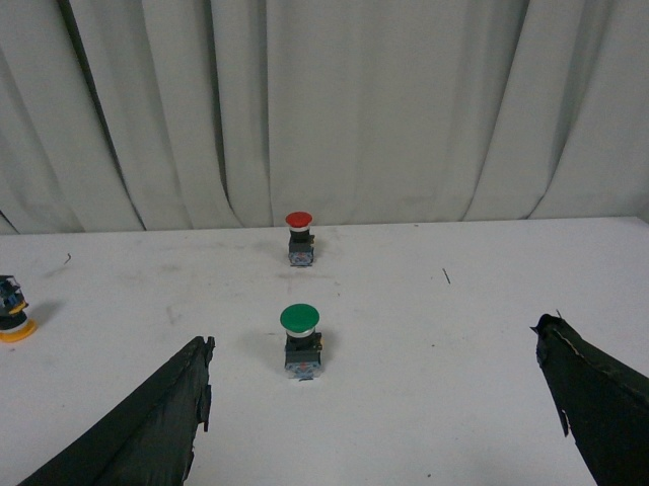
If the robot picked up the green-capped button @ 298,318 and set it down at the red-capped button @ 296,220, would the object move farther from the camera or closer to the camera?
farther
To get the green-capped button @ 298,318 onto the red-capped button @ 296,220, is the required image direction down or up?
up
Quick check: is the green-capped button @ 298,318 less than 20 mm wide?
no
